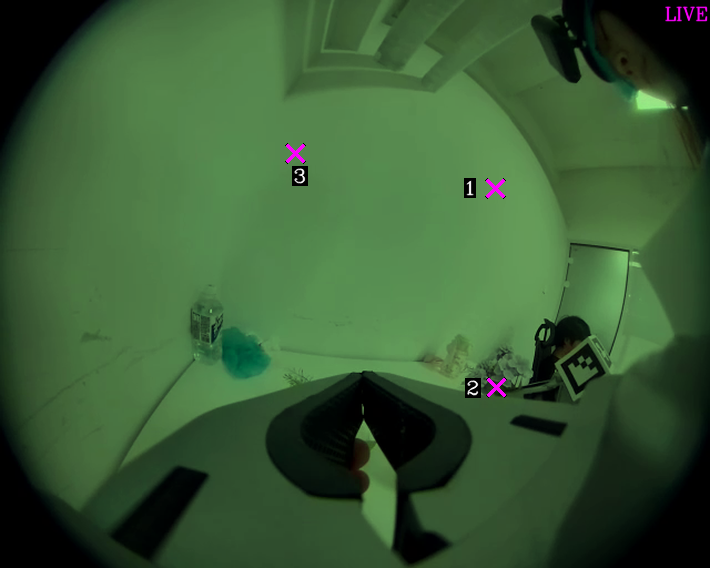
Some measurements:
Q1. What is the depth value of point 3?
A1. Around 16 in

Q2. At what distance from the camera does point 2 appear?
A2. Around 9 in

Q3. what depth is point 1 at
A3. Around 26 in

